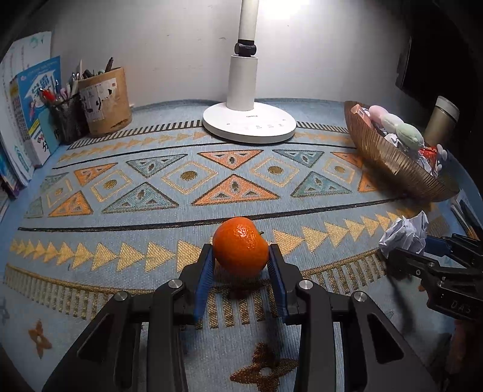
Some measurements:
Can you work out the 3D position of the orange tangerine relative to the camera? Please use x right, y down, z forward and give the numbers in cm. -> (0.1, 2.5, 10.0)
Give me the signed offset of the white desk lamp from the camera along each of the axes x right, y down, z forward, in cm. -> (1.5, -12.6, 26.8)
